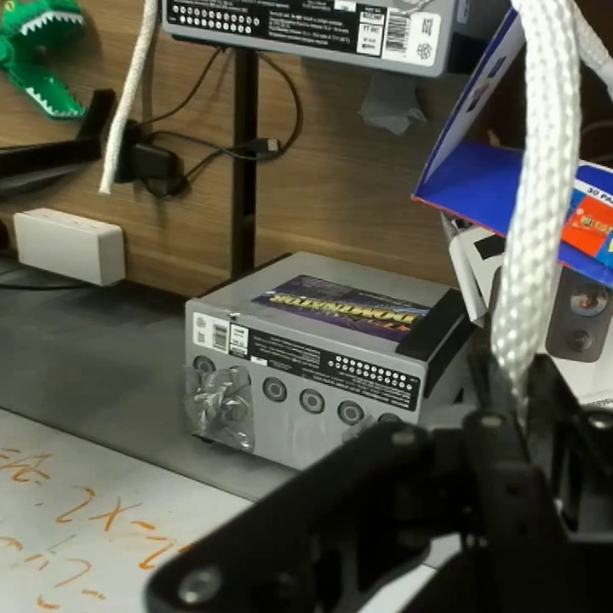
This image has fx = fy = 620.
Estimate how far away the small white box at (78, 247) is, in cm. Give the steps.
Real size ≈ 15.6 cm
Opposite edges: (15, 232), (124, 259)
Apparent size = √((124 - 15)² + (259 - 232)²) = 112 px
Depth = focal length · real size / apparent size = 620 · 15.6 / 112 = 86.4 cm
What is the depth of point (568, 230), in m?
0.414
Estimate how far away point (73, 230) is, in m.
0.806
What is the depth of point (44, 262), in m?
0.840
